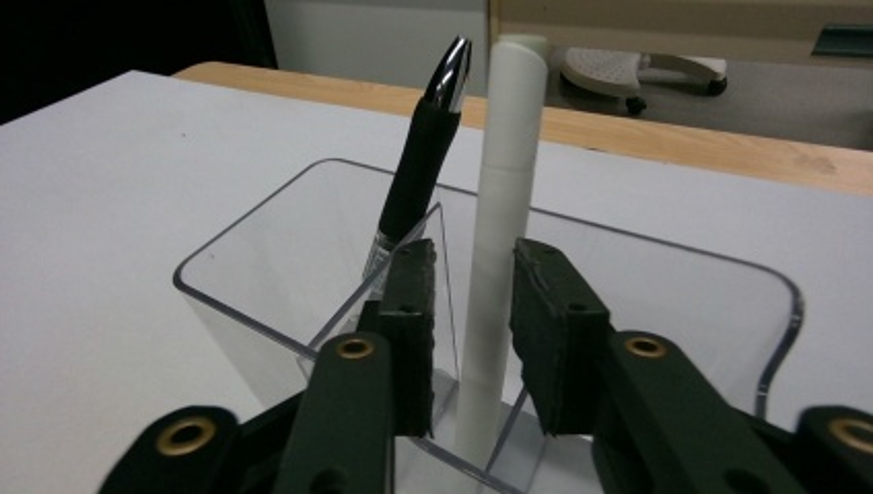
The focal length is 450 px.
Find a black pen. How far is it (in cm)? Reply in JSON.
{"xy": [435, 122], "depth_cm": 10.9}
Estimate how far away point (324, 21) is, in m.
1.539
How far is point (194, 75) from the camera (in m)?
0.577
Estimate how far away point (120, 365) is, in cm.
21.7
